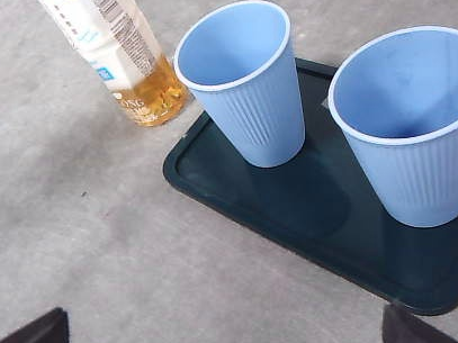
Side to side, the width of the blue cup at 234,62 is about 7.3 cm.
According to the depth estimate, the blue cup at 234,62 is 38.6 cm from the camera.
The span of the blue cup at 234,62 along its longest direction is 11.6 cm.
